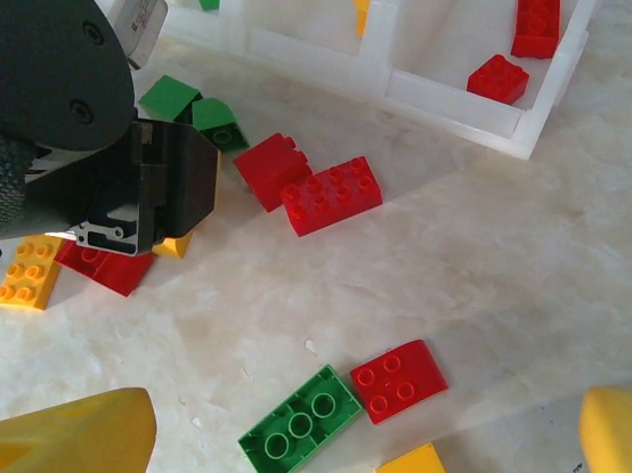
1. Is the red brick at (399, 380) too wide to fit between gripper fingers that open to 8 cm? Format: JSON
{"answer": false}
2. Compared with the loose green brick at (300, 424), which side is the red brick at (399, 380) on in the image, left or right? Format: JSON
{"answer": "right"}
